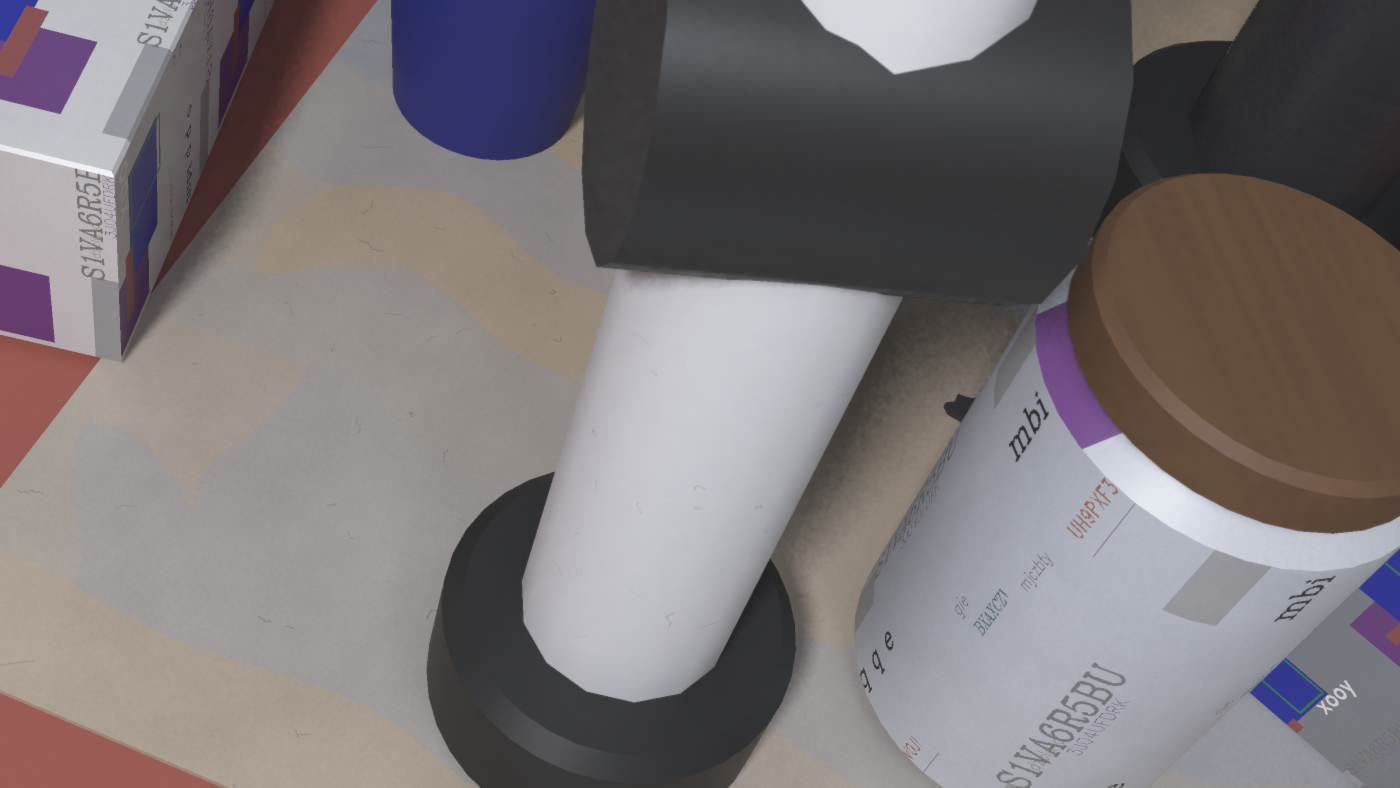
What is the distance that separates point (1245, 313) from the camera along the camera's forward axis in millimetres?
300

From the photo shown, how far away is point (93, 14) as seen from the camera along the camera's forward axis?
37.6 centimetres

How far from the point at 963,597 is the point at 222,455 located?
172 mm

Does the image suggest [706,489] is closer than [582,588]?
Yes

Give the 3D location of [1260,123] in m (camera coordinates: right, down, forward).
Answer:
(0.153, -0.074, 0.464)

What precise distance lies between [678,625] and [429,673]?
0.07 meters

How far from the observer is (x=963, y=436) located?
0.34 m

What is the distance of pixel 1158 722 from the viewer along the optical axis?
33.8cm

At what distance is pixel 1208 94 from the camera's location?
19.12 inches

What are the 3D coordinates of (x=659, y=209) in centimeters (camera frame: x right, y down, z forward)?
(-0.5, -2.3, 21.5)

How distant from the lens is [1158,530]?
294 millimetres

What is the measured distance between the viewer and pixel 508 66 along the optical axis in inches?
17.13

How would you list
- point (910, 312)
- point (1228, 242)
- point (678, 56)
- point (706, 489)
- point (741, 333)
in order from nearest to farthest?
1. point (678, 56)
2. point (741, 333)
3. point (706, 489)
4. point (1228, 242)
5. point (910, 312)

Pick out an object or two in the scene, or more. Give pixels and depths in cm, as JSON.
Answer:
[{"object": "jar", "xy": [1146, 494], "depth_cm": 29.3}]

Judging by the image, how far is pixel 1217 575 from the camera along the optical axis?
0.30 metres

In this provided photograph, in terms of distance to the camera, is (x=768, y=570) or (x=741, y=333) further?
(x=768, y=570)

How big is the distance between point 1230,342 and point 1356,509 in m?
0.04

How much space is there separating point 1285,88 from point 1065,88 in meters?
0.26
